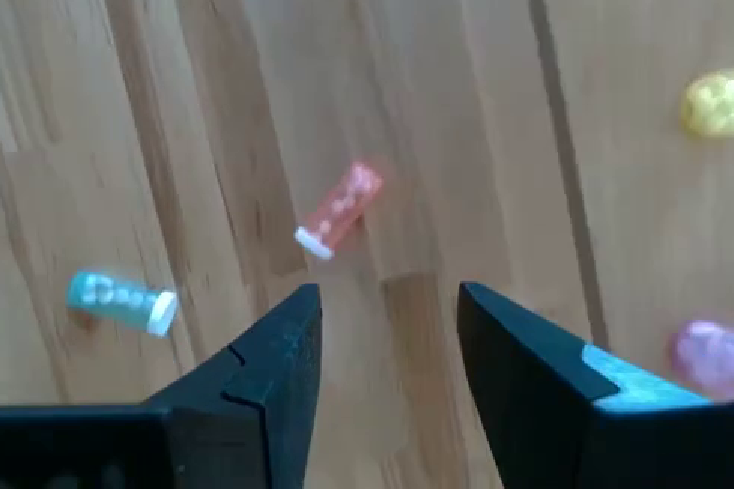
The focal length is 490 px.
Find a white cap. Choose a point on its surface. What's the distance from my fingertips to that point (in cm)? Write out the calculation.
Where the fingertips would meet: at (398, 300), depth ~ 10.9 cm
White cap: at (166, 303), depth ~ 30.5 cm
Ahead = object depth - fingertip depth = 30.5 - 10.9 = 19.6 cm
Right of the fingertips ~ -12.6 cm
Down from the fingertips ~ 3.5 cm
Straight-line distance = sqrt(ahead**2 + right**2 + down**2) = sqrt(19.6**2 + (-12.6)**2 + 3.5**2) = 23.6 cm
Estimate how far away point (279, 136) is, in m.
0.312
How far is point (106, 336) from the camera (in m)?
0.319
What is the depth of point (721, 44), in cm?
31.5
